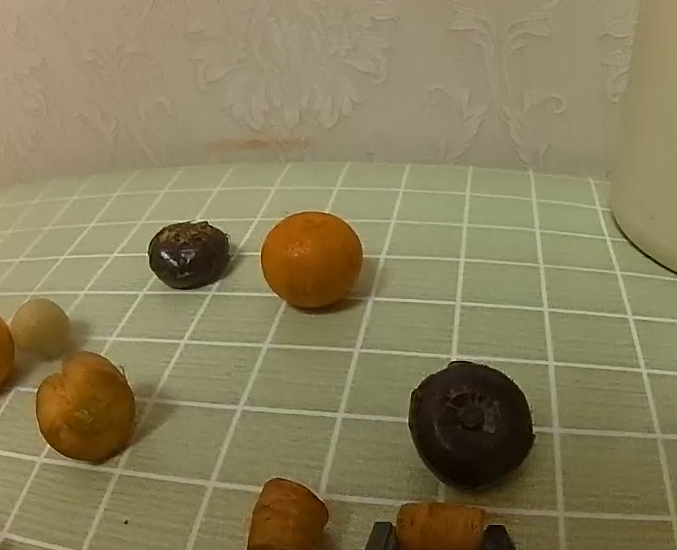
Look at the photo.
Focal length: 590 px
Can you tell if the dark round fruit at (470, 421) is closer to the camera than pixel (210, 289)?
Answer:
Yes.
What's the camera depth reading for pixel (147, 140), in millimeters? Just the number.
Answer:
439
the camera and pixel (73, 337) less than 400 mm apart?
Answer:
Yes.
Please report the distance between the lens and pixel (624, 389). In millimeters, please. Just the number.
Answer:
209
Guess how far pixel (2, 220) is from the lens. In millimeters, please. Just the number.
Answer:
400
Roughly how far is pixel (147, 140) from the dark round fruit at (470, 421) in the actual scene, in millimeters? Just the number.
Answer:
356
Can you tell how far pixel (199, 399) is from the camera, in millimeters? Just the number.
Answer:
228
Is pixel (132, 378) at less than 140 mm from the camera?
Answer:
No.
